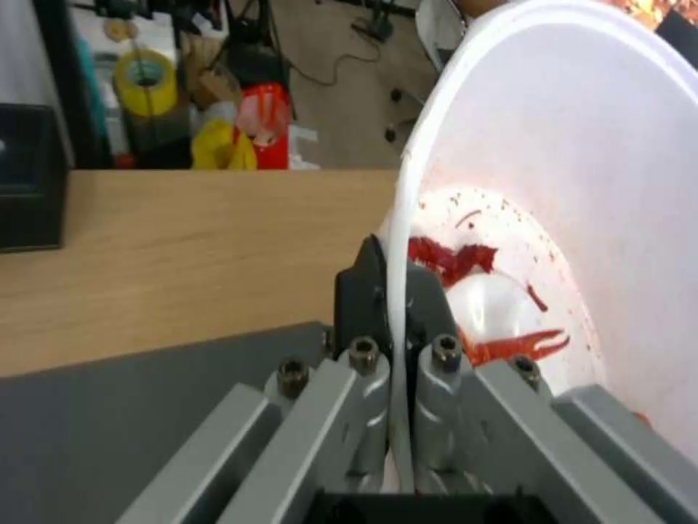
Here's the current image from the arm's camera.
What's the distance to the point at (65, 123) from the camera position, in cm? 64
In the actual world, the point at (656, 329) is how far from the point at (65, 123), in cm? 85
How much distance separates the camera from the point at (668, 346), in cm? 19
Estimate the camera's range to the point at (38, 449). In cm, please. 40
